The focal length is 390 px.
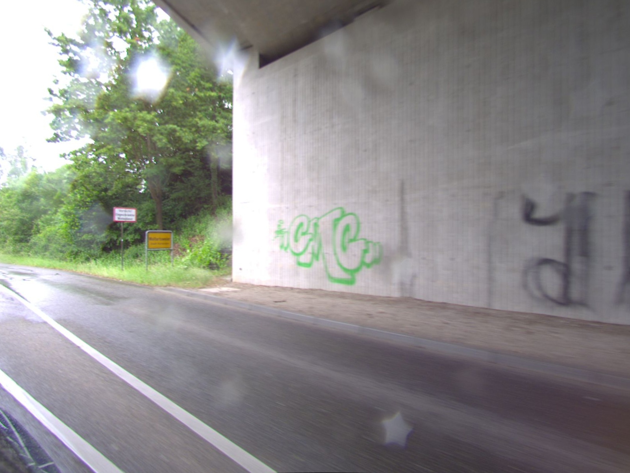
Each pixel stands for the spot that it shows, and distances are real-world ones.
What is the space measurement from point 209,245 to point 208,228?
4233 mm

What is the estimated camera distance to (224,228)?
62.8 feet

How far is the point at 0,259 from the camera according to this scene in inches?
1313

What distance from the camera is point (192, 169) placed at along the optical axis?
29.3 m

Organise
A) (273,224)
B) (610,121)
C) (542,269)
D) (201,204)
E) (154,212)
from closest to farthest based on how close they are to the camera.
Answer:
1. (610,121)
2. (542,269)
3. (273,224)
4. (154,212)
5. (201,204)

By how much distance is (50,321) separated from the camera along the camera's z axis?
7.64 metres

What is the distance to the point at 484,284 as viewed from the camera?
23.3 ft

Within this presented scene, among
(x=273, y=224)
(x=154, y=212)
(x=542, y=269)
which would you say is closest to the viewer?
(x=542, y=269)

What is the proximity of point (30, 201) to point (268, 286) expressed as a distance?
30.3 m

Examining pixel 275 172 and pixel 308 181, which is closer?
pixel 308 181

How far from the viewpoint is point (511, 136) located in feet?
22.2

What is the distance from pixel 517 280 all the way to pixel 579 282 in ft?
2.94

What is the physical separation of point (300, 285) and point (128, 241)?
55.6 ft

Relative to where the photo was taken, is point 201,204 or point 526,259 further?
point 201,204

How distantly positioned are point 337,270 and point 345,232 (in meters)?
0.94

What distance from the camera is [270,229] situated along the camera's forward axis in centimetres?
1170

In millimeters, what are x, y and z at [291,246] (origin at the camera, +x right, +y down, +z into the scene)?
(-650, 285, 11005)

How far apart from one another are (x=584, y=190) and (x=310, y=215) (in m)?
6.21

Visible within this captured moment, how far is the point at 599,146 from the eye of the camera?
5.91 meters

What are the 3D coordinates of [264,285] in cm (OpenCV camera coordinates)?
(-152, 143, 1190)

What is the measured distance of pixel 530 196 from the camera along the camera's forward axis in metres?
6.55

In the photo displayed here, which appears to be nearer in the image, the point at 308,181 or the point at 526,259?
the point at 526,259

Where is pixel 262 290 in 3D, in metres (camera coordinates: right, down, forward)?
(-1.47, 1.45, 10.99)
